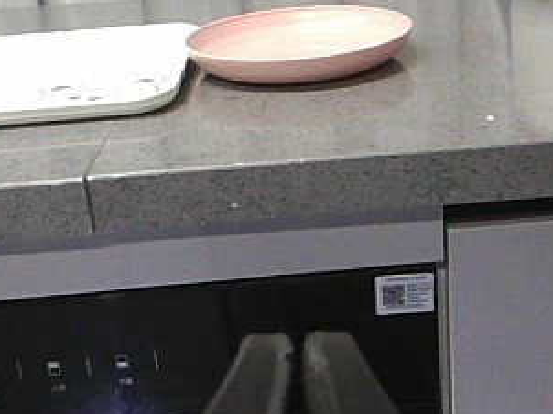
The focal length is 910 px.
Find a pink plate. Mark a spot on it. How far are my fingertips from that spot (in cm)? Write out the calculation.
Where the fingertips would meet: at (298, 403), depth: about 12.0 cm
Pink plate: at (310, 43), depth: about 83.4 cm
Forward = object depth - fingertip depth = 83.4 - 12.0 = 71.4 cm
Right of the fingertips: about 1.1 cm
Down from the fingertips: about -15.2 cm
Straight-line distance = sqrt(forward^2 + right^2 + down^2) = sqrt(71.4^2 + 1.1^2 + (-15.2)^2) = 73.0 cm
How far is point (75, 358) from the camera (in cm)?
63.8
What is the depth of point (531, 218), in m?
0.601
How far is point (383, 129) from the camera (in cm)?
61.2
